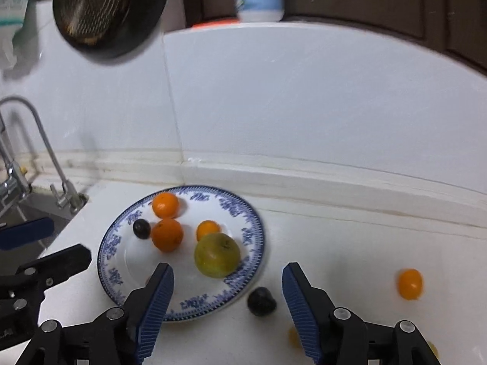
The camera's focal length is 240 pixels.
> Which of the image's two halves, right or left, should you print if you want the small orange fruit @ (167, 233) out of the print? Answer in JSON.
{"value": "right"}
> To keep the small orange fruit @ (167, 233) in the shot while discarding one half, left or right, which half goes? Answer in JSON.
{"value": "right"}
